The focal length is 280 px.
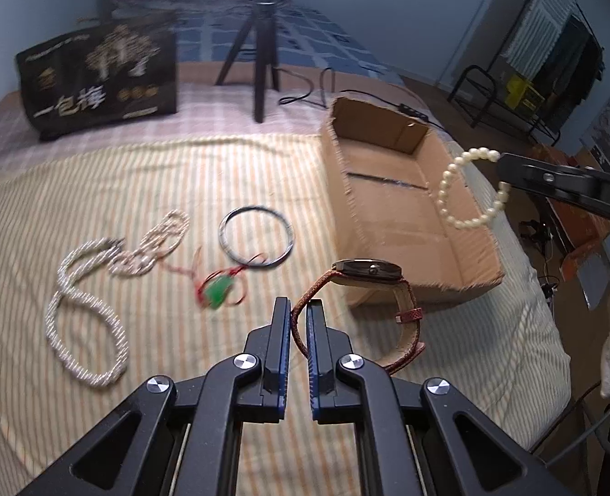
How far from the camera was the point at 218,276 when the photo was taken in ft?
0.77

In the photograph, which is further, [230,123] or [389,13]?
[389,13]

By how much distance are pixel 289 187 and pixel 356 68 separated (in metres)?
0.56

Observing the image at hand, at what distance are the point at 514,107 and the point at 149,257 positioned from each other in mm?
2417

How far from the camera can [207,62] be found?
17.44 inches

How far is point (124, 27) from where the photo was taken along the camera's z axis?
202 millimetres

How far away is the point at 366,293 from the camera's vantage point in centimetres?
21.8

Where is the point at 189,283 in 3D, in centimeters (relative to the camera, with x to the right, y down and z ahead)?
(-9.9, 3.1, 22.4)

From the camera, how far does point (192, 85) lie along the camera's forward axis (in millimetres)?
387

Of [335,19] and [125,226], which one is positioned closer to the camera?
[125,226]

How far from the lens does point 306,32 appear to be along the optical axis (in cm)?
77.4

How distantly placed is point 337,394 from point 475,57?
8.408 ft

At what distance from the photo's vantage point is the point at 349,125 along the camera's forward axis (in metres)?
0.37

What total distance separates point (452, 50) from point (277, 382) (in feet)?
7.86

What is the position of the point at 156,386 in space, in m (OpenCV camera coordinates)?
(-0.042, 0.040, 0.065)

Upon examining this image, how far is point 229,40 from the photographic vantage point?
584 millimetres

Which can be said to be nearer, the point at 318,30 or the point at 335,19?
the point at 318,30

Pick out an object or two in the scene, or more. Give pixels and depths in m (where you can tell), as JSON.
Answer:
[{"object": "bracelet", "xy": [468, 190]}, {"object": "black printed bag", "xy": [100, 76], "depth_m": 0.236}, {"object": "ring-light tripod", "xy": [261, 53]}, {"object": "dark bangle", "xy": [256, 237]}, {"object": "open cardboard box", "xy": [390, 208], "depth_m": 0.329}, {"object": "smaller bead chain", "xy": [159, 240]}]
